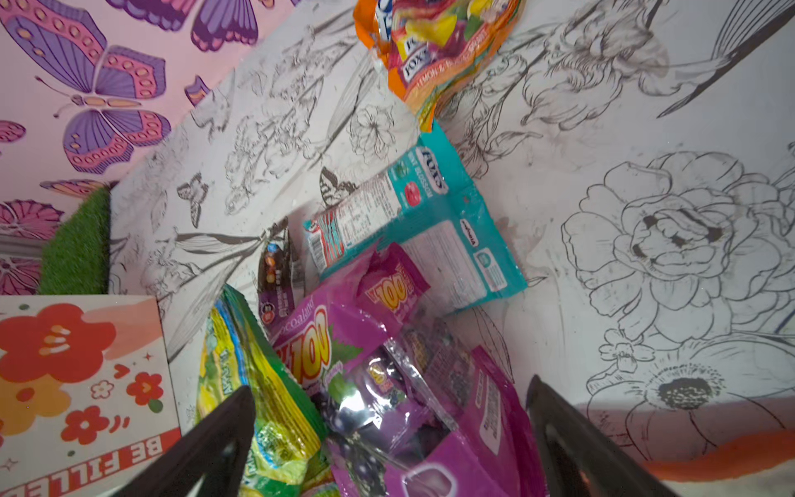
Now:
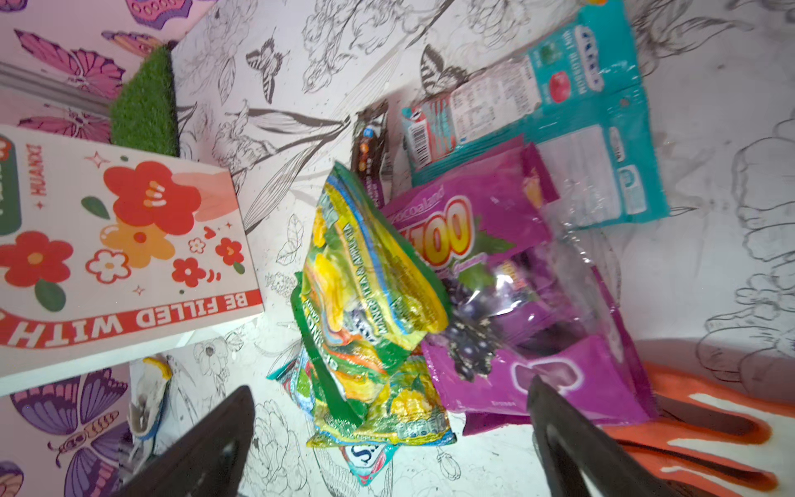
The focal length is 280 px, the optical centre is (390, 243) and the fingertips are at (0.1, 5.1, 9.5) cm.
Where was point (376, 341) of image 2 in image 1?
[252, 482]
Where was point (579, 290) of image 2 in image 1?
[440, 381]
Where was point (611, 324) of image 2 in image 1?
[488, 409]
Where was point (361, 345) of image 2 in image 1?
[245, 489]
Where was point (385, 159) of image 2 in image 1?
[294, 267]
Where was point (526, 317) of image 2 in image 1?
[401, 420]
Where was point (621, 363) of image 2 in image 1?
[496, 453]
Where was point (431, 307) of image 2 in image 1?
[298, 431]
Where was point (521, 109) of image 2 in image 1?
[388, 214]
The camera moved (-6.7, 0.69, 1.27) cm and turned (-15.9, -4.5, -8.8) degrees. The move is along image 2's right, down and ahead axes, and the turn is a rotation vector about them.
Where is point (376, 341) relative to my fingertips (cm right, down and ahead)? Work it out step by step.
In image 1: (252, 482)
Lens distortion: small
Corrected for the turn = (252, 482) rotated by (15.9, 4.5, 8.8) degrees = (274, 349)
Disparity in x = 274 − 376 = -102 px
Pixels from centre = 274 − 390 = -116 px
Depth = (focal length × move right − pixels from centre × move ahead) ÷ disparity = (280 × (-6.7) − (-116) × 1.27) ÷ (-102) = (-1876 − (-147.32)) ÷ (-102) = -1728.68 ÷ (-102) = 16.9 cm
Right of the camera ≈ -0.8 cm
Down from the camera ≈ 5.6 cm
From the fingertips = (right, down, depth) − fingertips = (-0.8, 5.6, 16.9) − (0.1, 5.1, 9.5) = (-0.9, 0.5, 7.4) cm
If I closed now, would that point be between the fingertips? no
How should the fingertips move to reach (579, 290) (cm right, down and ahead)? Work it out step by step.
In image 1: (440, 381)
Lens distortion: small
Corrected for the turn = (440, 381) rotated by (15.9, 4.5, 8.8) degrees = (443, 302)
Disparity in x = 443 − 579 = -136 px
Pixels from centre = 443 − 390 = 53 px
Depth = (focal length × move right − pixels from centre × move ahead) ÷ disparity = (280 × (-6.7) − 53 × 1.27) ÷ (-136) = (-1876 − 67.31) ÷ (-136) = -1943.31 ÷ (-136) = 14.3 cm
Right of the camera ≈ 9.7 cm
Down from the camera ≈ 2.2 cm
From the fingertips = (right, down, depth) − fingertips = (9.7, 2.2, 14.3) − (0.1, 5.1, 9.5) = (9.6, -2.9, 4.8) cm
If I closed now, would that point be between the fingertips? no
